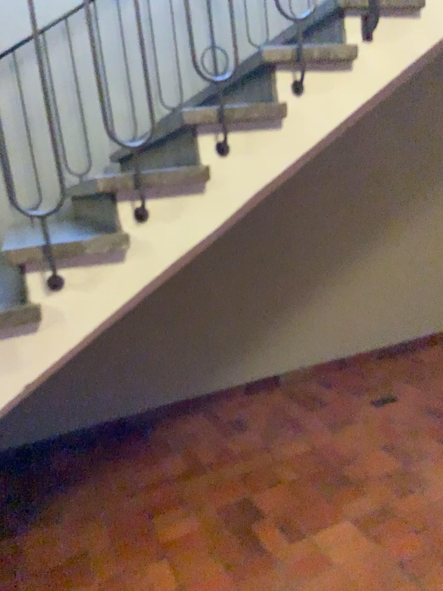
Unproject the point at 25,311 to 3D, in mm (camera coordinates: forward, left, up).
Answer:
(1466, 576, -67)

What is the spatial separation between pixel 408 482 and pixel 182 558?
1188 millimetres

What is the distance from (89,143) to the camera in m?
3.07

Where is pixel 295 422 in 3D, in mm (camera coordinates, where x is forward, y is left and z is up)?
(3258, -491, -875)

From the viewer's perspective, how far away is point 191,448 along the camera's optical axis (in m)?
3.08

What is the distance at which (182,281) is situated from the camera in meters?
3.46

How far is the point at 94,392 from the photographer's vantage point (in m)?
3.35

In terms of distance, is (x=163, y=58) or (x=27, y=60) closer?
(x=27, y=60)

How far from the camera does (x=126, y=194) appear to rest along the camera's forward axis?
59.9 inches

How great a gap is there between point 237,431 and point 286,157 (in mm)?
2066

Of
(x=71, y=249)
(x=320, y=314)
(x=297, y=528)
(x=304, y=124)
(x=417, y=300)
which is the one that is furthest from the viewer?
(x=417, y=300)

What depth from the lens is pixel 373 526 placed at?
7.37ft

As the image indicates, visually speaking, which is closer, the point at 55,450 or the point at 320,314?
the point at 55,450

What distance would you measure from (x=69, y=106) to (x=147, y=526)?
238 cm

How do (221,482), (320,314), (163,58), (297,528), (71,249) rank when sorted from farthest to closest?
(320,314), (163,58), (221,482), (297,528), (71,249)

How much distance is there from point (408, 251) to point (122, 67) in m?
2.64

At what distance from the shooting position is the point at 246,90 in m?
1.73

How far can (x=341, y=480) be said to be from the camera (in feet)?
8.52

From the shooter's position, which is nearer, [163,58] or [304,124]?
[304,124]

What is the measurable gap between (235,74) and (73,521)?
87.4 inches

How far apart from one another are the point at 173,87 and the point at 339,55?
1.66 m

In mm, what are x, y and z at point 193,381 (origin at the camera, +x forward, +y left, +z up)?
(3613, 194, -668)

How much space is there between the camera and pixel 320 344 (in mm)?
3967
